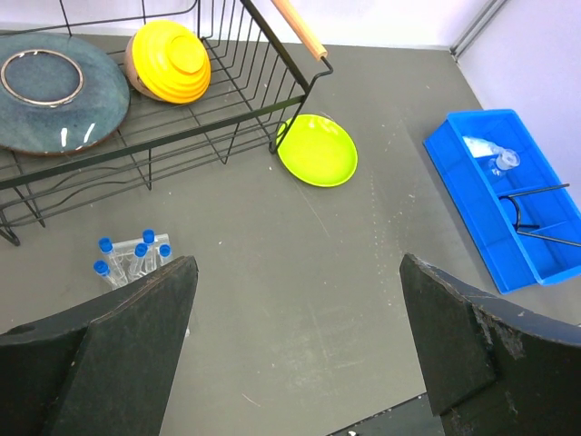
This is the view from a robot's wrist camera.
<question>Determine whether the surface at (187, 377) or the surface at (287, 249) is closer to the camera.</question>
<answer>The surface at (187, 377).</answer>
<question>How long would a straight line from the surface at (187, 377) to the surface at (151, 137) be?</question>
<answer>Roughly 35.6 cm.</answer>
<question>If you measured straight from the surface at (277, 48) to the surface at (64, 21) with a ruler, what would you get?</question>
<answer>Roughly 35.8 cm.</answer>
